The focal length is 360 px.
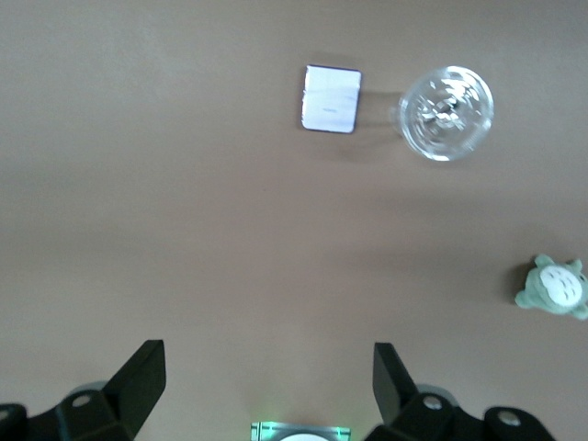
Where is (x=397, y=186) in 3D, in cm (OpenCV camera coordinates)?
(15.8, -5.5, 55.4)

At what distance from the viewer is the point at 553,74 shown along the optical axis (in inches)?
19.79

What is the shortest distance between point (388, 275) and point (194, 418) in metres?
0.475

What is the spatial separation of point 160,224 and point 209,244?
84 mm

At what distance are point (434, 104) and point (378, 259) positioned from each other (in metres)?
0.280

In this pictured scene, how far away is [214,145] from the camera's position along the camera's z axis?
1.761 ft

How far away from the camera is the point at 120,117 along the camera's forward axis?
525 millimetres

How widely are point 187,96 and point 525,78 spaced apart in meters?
0.488

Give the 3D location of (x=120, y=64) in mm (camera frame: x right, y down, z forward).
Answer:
(-251, -225, 503)

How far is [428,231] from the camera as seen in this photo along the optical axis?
576 mm

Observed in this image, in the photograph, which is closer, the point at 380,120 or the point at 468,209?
the point at 380,120

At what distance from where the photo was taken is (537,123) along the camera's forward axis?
0.523 m

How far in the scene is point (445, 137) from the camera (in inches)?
15.64

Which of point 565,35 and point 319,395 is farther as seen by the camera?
point 319,395

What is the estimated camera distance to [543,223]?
56.9cm

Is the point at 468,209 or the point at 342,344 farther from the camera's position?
the point at 342,344

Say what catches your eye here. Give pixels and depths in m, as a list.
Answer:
- grey-green plush toy (553, 286): 0.532 m

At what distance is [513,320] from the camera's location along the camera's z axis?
62.2 centimetres
